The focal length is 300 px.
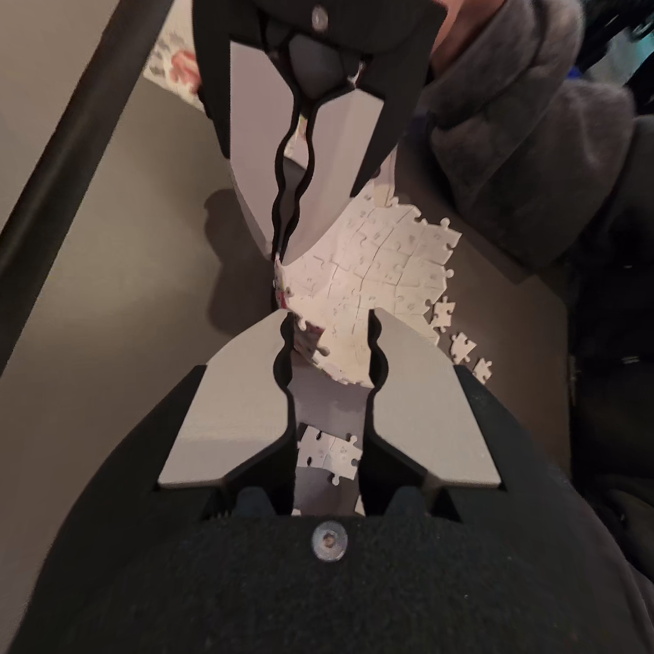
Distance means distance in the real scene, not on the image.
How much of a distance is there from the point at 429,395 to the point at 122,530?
7.3cm

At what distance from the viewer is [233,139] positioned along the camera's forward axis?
0.136m

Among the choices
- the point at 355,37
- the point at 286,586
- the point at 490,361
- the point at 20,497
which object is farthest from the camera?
the point at 490,361

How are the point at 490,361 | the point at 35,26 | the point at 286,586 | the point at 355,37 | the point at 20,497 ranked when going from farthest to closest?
the point at 490,361, the point at 35,26, the point at 20,497, the point at 355,37, the point at 286,586

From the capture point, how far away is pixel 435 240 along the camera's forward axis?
21.6 cm

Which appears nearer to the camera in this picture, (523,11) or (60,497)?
(60,497)

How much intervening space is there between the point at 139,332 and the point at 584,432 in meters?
0.527

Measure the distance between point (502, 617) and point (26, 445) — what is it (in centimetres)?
20.5

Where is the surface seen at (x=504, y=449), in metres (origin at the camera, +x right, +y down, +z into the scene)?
(0.041, 0.028, 0.066)

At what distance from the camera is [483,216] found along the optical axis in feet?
1.112

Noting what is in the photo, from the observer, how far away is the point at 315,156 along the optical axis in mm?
138

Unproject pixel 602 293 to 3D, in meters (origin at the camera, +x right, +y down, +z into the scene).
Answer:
(0.408, -0.050, 0.430)

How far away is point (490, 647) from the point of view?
37 mm

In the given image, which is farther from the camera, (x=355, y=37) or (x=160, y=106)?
(x=160, y=106)

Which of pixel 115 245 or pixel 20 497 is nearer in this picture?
pixel 20 497

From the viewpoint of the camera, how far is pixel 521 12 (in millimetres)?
186

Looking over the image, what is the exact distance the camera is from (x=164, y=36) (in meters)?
0.214

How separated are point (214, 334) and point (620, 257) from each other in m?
0.514

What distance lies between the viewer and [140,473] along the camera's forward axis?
2.49 inches

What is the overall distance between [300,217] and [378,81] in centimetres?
6.4

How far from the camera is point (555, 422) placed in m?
0.390

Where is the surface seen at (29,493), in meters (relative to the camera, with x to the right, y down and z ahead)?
(-0.144, 0.081, 0.146)

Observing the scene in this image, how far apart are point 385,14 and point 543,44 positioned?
0.601 ft
